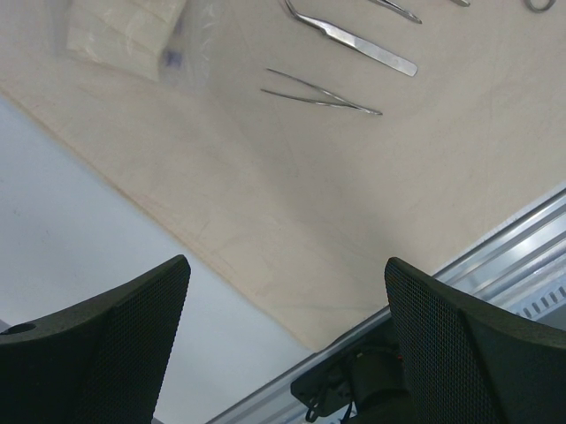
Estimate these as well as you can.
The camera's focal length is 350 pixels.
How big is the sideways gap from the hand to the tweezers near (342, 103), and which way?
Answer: 0.04m to the right.
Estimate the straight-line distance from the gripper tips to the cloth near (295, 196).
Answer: 0.17m.
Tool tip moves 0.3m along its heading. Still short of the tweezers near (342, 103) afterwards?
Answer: No.
